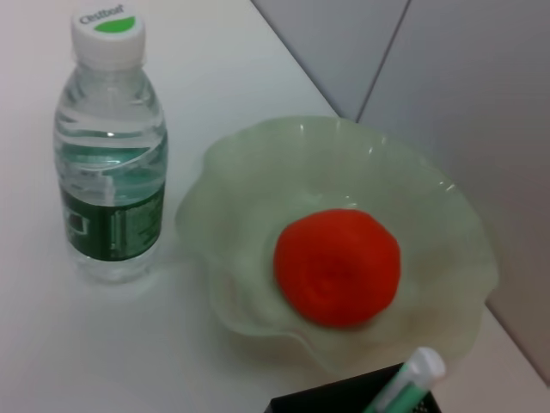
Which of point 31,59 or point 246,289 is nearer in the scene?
point 246,289

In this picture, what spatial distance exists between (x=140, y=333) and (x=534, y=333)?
0.276 metres

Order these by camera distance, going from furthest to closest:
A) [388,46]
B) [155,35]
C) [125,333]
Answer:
[155,35], [388,46], [125,333]

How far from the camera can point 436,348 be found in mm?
323

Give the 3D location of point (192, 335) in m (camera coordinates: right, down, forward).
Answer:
(-0.057, 0.082, 0.335)

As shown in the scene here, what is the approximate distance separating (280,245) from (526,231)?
0.565ft

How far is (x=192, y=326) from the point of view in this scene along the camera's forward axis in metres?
0.339

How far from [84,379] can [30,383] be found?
0.094 ft

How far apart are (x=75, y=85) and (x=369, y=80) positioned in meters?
0.292

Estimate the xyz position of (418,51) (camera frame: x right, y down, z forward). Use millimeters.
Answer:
(109, -124, 415)

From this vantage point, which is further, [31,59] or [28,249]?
[31,59]

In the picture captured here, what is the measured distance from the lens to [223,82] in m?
0.511

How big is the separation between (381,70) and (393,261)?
199 millimetres

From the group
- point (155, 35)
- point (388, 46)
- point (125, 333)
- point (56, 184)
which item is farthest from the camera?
point (155, 35)

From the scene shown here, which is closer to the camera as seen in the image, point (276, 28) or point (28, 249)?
point (28, 249)

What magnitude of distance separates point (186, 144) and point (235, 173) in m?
0.084

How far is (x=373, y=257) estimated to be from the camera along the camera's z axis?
325 mm

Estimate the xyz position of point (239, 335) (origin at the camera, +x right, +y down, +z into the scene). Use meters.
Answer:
(-0.027, 0.084, 0.342)

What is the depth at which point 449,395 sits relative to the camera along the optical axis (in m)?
0.350

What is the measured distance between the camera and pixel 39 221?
365 millimetres

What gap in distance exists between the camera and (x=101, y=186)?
0.888ft

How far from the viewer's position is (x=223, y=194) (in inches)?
14.52

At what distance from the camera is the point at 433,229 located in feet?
1.310
